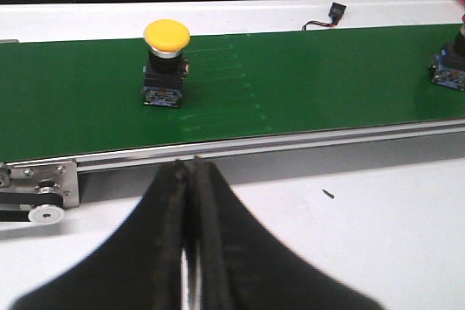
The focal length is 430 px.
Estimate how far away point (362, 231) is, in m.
0.40
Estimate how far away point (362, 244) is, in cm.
38.8
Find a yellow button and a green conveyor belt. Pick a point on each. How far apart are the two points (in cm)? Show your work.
Yellow button: pixel (167, 35), depth ≈ 34.6 cm
Green conveyor belt: pixel (6, 102), depth ≈ 37.7 cm
Difference across the image ≈ 15.2 cm
Depth difference = 37.7 - 34.6 = 3.1 cm
Distance = √(difference across the image² + depth difference²) = √(15.2² + 3.1²) = 15.5 cm
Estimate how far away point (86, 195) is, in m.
0.40
